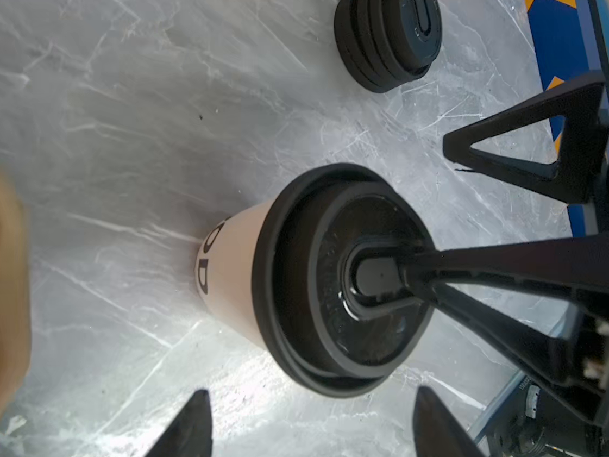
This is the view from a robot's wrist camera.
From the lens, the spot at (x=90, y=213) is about 0.197 metres away.
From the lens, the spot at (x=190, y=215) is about 0.227 metres away.
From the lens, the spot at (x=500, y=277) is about 0.122 metres away.
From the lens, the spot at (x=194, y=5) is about 0.234 metres away.
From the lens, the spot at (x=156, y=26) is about 0.219 metres away.
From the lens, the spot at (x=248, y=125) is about 0.253 metres away.
